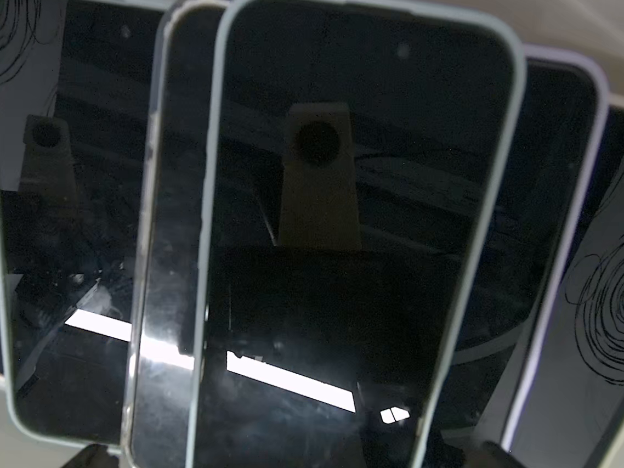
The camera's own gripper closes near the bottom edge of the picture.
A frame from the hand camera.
Operator question: how far should I jog the arm left/right and up/down to center on the phone near (63, 41) (centimetres)? -> left 6.9 / up 9.1
Distance of the phone near (63, 41) from the lens (centimetres)? Number only. -> 11.0
